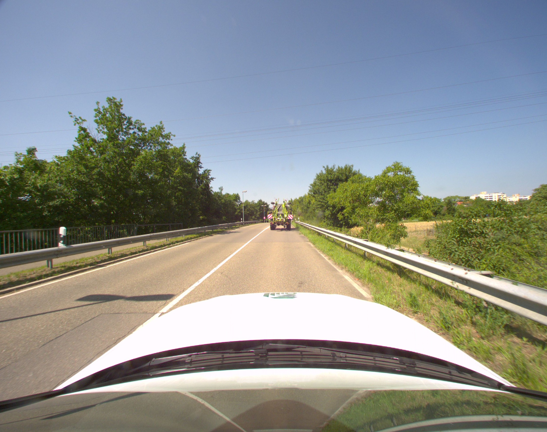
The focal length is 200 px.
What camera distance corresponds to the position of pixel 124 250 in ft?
29.1

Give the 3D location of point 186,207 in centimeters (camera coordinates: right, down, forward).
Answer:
(-1159, -87, 2602)

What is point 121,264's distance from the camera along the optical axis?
266 inches

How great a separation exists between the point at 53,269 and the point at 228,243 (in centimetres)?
712

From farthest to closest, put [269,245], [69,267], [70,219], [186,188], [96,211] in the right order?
[186,188] → [96,211] → [70,219] → [269,245] → [69,267]

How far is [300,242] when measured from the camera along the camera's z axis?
12257 millimetres

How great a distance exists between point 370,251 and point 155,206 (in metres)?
19.9

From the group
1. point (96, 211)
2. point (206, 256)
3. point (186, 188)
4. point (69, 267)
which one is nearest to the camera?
point (69, 267)

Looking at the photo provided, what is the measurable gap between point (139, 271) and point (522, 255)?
29.6 ft

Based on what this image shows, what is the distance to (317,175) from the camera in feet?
73.3

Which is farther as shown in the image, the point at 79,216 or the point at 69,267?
the point at 79,216

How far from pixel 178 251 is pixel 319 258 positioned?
20.4 feet

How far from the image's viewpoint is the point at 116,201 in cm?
1440

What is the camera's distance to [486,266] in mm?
4411

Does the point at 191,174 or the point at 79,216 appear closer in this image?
the point at 79,216

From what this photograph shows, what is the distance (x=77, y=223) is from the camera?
13.0 meters

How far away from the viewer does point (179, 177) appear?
834 inches

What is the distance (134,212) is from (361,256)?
16550 mm

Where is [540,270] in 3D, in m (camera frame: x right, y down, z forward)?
(4.41, 0.92, 3.43)

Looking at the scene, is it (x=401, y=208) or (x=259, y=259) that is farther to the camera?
(x=401, y=208)

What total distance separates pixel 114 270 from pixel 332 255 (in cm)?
692

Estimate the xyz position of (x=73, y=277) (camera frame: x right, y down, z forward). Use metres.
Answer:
(-5.25, 1.60, 5.27)

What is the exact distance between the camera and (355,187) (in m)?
12.5
